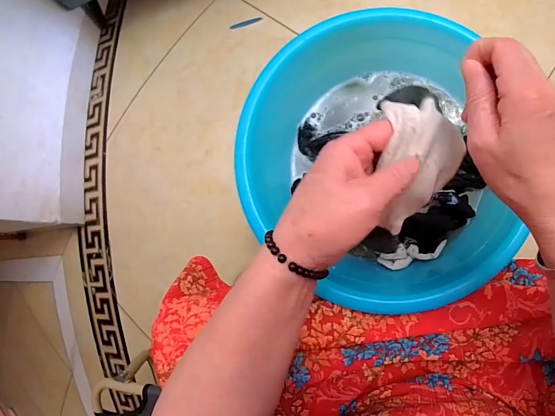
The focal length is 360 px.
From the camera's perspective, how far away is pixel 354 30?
400 mm

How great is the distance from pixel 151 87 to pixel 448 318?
0.86 m

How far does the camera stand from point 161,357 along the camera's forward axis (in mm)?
316

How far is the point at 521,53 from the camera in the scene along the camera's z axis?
16.4 centimetres

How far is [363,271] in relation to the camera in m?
0.43

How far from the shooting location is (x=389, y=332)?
0.38 m

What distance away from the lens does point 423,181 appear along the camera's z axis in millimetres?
260

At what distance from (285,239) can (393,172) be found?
8.3cm

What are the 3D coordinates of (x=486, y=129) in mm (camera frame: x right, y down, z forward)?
(120, -47, 181)

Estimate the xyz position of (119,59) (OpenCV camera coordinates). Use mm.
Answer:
(-494, -408, 925)

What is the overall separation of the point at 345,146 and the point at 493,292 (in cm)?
24.8

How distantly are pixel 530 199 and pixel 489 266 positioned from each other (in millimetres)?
209

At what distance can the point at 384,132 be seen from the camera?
23.6 centimetres

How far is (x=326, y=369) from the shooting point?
364 mm

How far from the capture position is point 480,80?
0.616 ft

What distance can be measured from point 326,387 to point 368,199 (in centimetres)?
27.0

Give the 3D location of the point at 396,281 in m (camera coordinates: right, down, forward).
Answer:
(0.151, 0.096, 0.444)
